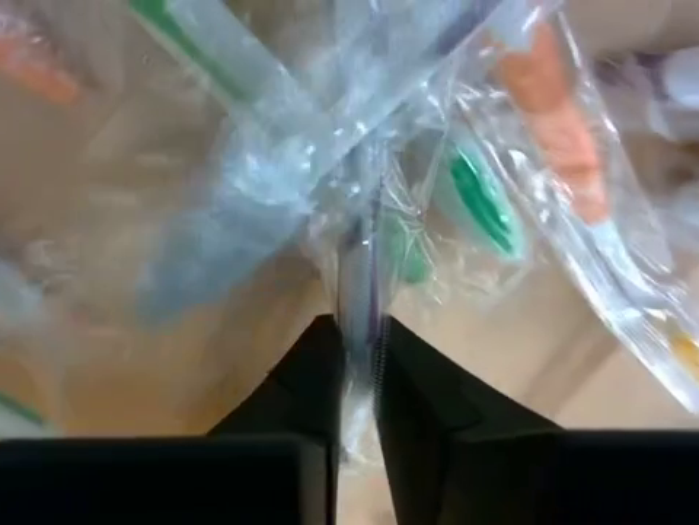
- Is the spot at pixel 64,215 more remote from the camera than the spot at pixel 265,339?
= no
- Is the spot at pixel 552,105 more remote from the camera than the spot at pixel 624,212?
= no
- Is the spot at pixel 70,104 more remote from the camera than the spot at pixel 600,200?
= no
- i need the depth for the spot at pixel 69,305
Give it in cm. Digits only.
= 9.9
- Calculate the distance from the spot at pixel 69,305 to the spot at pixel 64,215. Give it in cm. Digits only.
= 2.2
